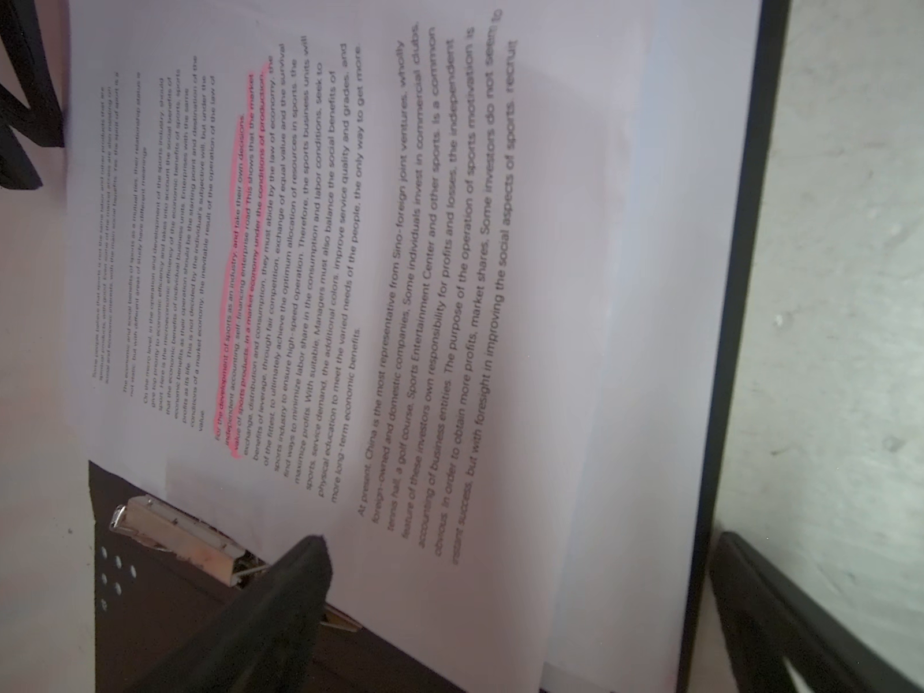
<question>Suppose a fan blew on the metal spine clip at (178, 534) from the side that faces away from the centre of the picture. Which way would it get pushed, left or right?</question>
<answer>Right.</answer>
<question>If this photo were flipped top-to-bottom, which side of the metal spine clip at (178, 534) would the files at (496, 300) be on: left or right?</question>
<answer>Right.</answer>
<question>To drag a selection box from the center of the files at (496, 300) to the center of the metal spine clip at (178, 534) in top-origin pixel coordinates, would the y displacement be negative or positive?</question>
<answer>Positive.</answer>
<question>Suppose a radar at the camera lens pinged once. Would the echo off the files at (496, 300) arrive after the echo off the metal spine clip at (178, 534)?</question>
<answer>No.</answer>
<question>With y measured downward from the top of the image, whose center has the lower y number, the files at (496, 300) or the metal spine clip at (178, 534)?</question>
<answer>The files.</answer>
